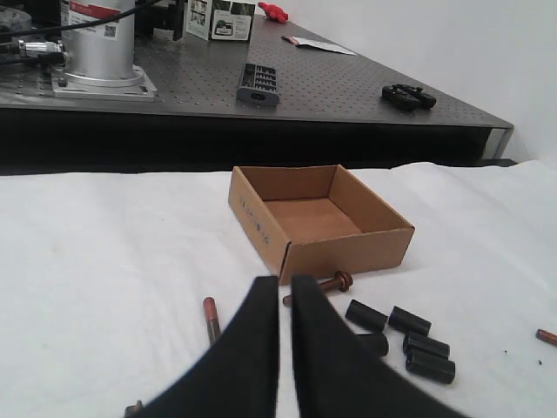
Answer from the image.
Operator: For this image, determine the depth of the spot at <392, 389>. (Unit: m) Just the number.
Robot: 0.07
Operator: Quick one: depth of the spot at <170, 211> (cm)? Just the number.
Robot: 47
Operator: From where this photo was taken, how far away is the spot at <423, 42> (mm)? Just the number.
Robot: 1093
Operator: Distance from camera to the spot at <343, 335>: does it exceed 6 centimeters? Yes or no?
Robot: yes
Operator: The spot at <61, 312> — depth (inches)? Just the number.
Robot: 13
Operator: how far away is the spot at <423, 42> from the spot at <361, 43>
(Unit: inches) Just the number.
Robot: 10
